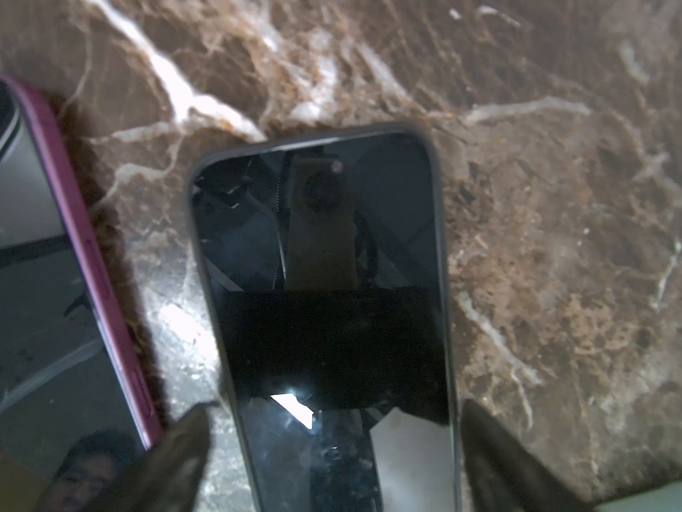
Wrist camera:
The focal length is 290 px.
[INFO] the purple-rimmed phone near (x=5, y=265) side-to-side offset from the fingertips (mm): 96 to the left
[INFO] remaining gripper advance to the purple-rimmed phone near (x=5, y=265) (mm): 13
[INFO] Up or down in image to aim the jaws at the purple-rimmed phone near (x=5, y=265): up
